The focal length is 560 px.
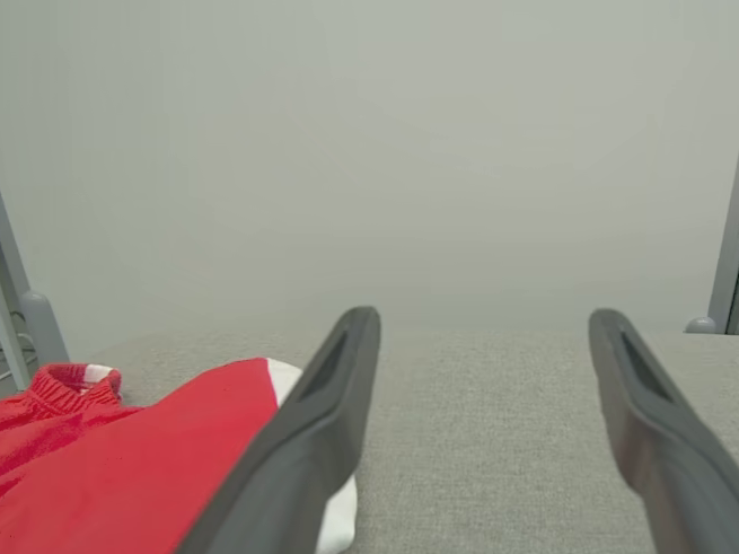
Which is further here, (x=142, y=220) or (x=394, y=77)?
(x=142, y=220)

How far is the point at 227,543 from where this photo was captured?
66 mm

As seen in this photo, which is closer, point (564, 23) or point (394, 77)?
point (564, 23)

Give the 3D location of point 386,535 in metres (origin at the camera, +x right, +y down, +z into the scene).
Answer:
(0.008, 0.122, 0.261)

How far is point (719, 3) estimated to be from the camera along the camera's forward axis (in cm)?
53.5

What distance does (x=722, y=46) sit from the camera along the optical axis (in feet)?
1.800

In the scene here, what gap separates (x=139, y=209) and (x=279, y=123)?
0.791 feet

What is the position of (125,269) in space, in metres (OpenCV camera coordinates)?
(-0.337, -0.010, 0.875)

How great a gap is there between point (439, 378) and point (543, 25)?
1.439 ft

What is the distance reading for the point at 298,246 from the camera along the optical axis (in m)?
0.786

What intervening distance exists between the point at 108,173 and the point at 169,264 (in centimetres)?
14.0

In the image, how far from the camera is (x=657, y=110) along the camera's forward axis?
59.2 centimetres

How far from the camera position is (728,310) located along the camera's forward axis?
66.0 cm

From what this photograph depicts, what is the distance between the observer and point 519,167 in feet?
2.178

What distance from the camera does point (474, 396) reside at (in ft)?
1.178

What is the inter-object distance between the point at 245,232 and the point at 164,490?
554 millimetres

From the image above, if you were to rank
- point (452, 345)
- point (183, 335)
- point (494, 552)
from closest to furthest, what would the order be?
1. point (494, 552)
2. point (452, 345)
3. point (183, 335)

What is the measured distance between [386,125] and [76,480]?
0.514m

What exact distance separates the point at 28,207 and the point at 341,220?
444 millimetres

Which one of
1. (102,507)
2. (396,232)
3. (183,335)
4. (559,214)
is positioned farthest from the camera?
(396,232)

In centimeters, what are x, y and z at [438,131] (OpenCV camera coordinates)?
(8.3, -17.7, 67.5)

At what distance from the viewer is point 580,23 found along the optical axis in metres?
0.584
